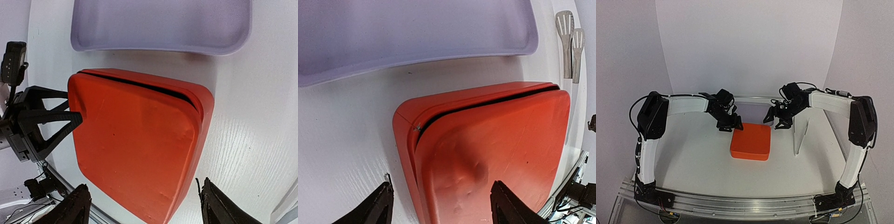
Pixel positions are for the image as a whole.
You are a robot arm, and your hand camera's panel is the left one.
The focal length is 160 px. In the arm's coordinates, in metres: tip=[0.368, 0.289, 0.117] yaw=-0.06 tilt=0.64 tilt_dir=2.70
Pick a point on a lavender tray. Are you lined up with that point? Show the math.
Lavender tray: at (158, 23)
Spot straight below the gripper: (177, 160)
Gap right in the image ~ -0.055 m
Gap up in the image ~ 0.140 m
Image right, in the arm's axes = (cos(yaw), sin(yaw)) = (cos(-0.06), sin(-0.06)) = (0.998, -0.060)
Image up, in the arm's axes = (-sin(yaw), cos(yaw)) = (0.060, 0.998)
Move = gap right * image right + gap up * image up = -0.055 * (0.998, -0.060) + 0.140 * (0.060, 0.998) = (-0.046, 0.143) m
Goal = tip + move = (0.368, 0.289) + (-0.046, 0.143) = (0.322, 0.432) m
Distance to move = sqrt((-0.046)**2 + 0.143**2) = 0.150 m
Lined up (within 0.02 m)? 0.150 >= 0.02, so no
